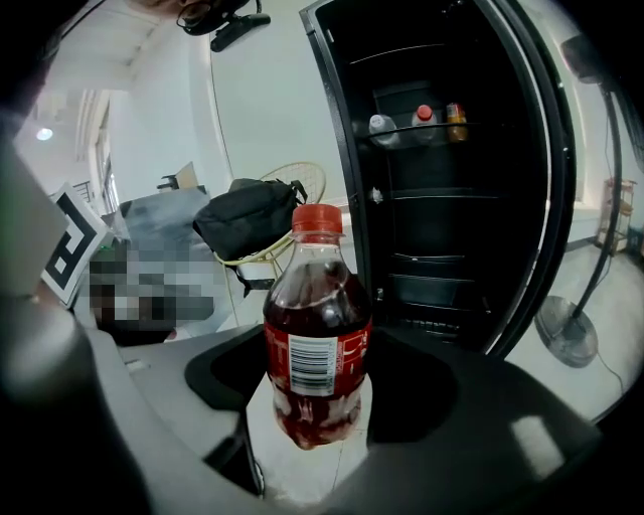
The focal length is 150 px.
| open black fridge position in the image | (443, 222) |
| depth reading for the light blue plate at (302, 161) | no light blue plate in this image |
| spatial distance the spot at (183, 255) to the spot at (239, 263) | 52.5 cm |
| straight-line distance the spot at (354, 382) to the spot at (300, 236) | 8.0 cm |
